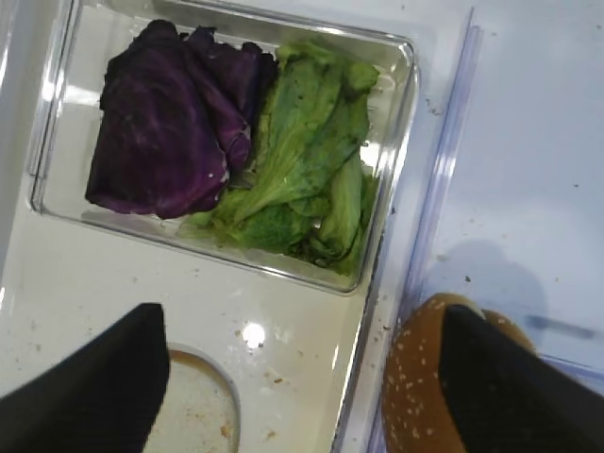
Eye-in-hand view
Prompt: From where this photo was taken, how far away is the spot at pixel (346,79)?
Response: I'd estimate 264 millimetres.

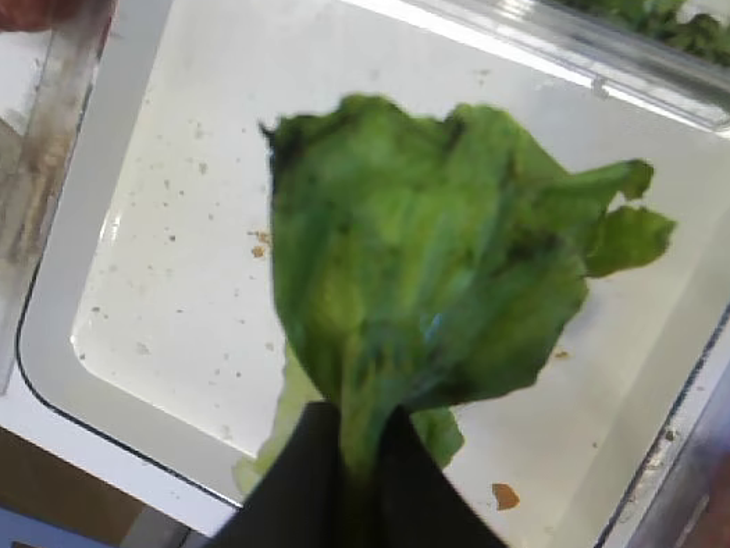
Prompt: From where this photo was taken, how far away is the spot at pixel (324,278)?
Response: I'd estimate 111 millimetres.

